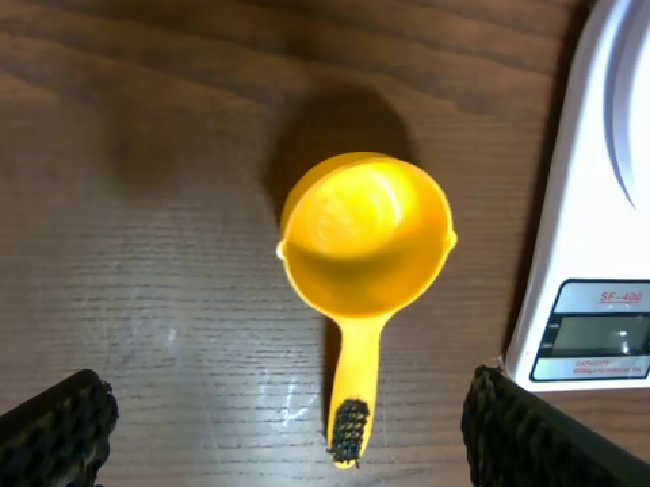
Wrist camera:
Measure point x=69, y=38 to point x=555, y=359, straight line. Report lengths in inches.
9.7 inches
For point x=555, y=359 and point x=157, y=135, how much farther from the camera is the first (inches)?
2.0 inches
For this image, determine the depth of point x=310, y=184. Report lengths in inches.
6.0 inches
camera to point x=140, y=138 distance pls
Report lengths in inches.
6.5 inches
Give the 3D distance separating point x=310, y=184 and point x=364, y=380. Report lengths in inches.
3.6 inches
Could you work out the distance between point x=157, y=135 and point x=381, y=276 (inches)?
4.2 inches
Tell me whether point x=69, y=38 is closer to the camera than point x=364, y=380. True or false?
true
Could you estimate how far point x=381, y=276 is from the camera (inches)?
7.4 inches
